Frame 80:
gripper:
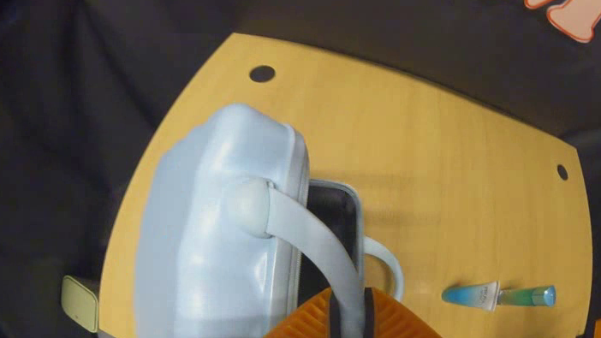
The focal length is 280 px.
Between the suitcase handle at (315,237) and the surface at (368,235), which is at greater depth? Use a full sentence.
Between the surface at (368,235) and the suitcase handle at (315,237), the one that lies farther from the camera is the surface at (368,235).
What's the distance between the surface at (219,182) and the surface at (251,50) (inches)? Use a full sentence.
The Euclidean distance from the surface at (219,182) to the surface at (251,50) measures 20.0 inches.
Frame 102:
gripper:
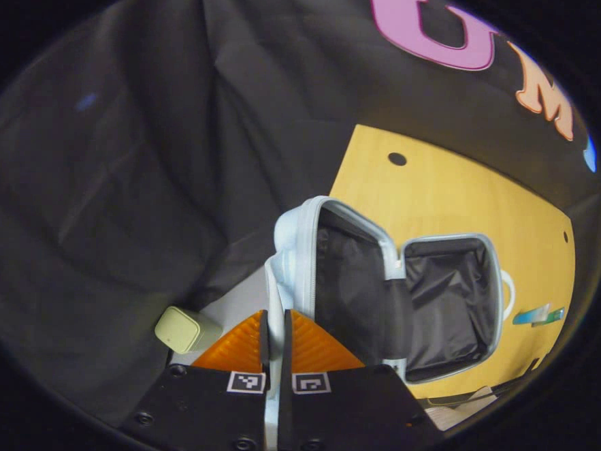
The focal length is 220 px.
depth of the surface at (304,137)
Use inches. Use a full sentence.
In camera coordinates, the surface at (304,137) has a depth of 26.8 inches.
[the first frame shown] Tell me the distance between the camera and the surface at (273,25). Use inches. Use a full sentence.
The z-distance from the camera to the surface at (273,25) is 21.0 inches.
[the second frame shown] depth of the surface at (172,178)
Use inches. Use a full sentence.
The estimated depth of the surface at (172,178) from the camera is 17.8 inches.
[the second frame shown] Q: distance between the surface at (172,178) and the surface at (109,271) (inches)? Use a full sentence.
The real-world distance between the surface at (172,178) and the surface at (109,271) is approximately 11.7 inches.
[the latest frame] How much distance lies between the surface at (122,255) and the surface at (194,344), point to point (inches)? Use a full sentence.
The surface at (122,255) and the surface at (194,344) are 22.1 inches apart.
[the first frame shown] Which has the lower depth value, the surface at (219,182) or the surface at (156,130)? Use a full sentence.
Of the surface at (219,182) and the surface at (156,130), the shallower in depth is the surface at (219,182).
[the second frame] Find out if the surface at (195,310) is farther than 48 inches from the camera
No.
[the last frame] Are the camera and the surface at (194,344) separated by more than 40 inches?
No.
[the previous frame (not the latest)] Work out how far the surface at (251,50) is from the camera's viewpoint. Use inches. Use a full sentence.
From the lens, the surface at (251,50) is about 21.8 inches away.
